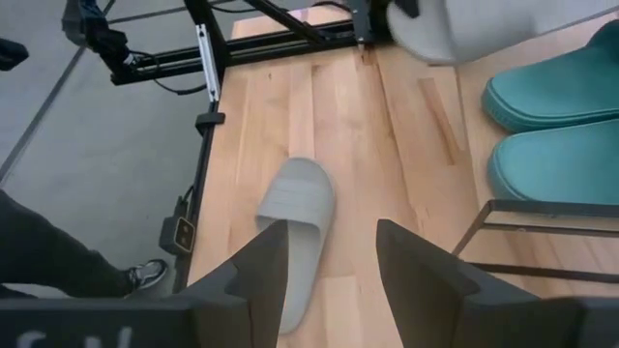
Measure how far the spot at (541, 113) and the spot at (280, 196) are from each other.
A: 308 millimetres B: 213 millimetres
A

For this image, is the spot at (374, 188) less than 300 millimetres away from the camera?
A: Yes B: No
B

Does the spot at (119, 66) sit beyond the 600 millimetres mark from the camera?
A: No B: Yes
B

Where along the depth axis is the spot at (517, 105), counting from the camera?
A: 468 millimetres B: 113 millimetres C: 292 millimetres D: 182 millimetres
C

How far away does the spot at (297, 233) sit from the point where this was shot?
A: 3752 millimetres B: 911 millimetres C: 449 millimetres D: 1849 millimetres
C

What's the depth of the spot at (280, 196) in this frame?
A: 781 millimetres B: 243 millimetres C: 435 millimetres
C

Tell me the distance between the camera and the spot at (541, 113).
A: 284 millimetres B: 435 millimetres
A

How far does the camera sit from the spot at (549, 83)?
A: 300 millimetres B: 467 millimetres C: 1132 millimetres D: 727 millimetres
A

